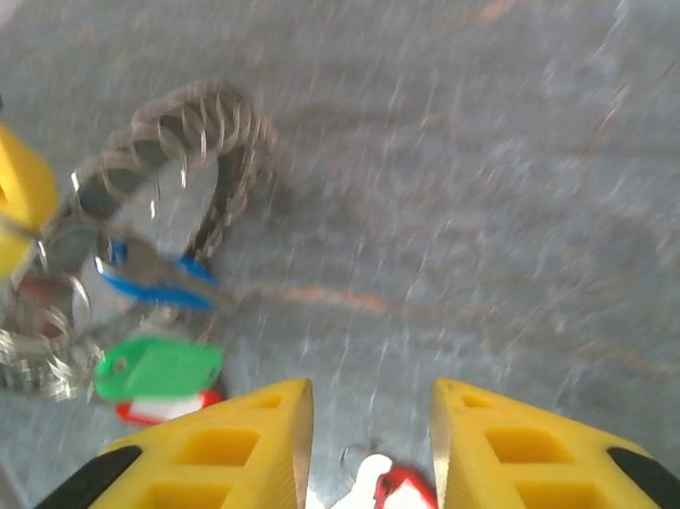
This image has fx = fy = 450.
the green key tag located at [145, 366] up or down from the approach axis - down
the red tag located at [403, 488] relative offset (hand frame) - 1.2 cm right, 9.3 cm down, 4.2 cm forward
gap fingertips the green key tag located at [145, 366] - 8.8 cm
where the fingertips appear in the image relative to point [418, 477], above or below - above
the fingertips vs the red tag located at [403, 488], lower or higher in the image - higher
